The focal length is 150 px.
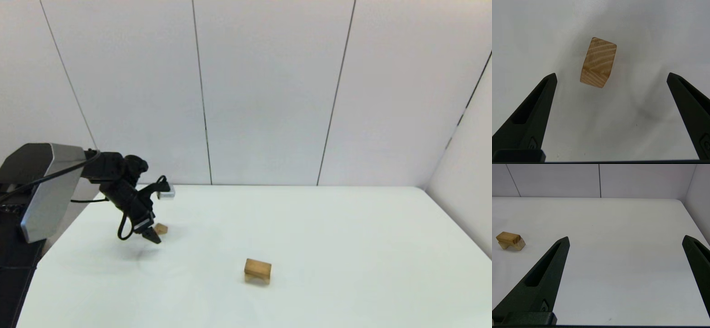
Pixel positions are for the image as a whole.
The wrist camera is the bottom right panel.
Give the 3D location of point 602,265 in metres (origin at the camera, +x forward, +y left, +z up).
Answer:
(0.391, -0.004, -0.052)

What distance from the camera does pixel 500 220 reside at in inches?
23.53

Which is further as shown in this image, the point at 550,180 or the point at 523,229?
the point at 550,180

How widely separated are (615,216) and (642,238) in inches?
6.55

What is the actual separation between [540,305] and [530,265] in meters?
0.368

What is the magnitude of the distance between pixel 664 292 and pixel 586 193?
0.541m

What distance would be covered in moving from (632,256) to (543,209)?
1.486 ft

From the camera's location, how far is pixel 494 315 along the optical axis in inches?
2.56

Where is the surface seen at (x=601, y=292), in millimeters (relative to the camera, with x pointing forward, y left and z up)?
(330, -2, -105)

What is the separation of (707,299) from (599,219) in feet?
1.659

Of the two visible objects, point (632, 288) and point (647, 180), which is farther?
point (647, 180)

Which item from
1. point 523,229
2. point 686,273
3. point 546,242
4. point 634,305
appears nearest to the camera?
point 634,305

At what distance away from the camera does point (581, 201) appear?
2.291ft

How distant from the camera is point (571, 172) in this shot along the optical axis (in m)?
0.623

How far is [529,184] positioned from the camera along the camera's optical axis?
68.0 centimetres

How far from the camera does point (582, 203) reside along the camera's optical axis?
2.236ft

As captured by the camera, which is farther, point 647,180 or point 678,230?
point 647,180

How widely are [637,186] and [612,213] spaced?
17.5 cm

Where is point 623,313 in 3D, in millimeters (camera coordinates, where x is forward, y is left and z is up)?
(292, -46, -136)

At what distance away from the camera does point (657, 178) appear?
0.598m

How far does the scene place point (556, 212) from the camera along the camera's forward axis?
2.058 ft

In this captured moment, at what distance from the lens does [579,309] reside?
30.5 centimetres

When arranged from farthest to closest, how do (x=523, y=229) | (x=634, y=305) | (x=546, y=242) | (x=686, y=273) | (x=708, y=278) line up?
(x=523, y=229) → (x=546, y=242) → (x=686, y=273) → (x=634, y=305) → (x=708, y=278)
